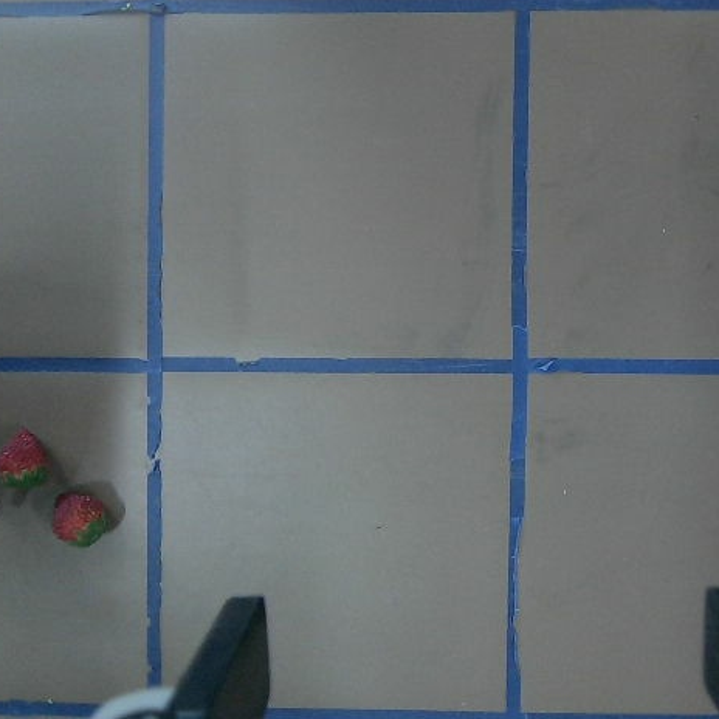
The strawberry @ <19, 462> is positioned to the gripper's left.
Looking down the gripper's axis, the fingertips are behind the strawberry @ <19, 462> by twenty-nine centimetres.
